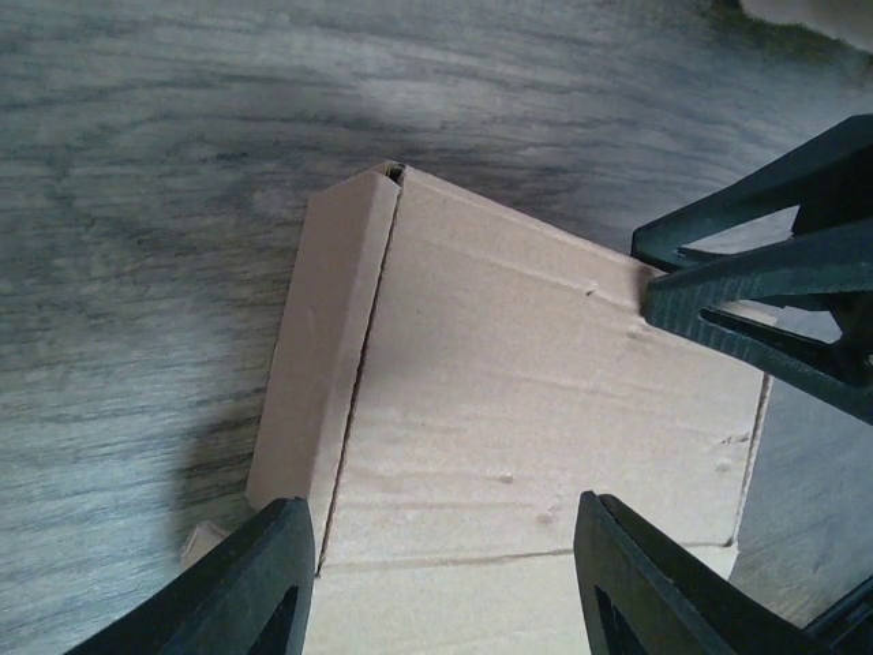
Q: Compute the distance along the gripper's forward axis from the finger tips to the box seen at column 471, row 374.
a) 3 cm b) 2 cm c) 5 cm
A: c) 5 cm
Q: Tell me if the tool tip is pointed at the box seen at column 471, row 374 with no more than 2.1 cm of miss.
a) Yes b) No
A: a) Yes
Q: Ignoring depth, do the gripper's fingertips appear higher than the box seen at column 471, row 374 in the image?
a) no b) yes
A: a) no
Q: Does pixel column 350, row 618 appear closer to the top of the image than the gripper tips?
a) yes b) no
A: b) no
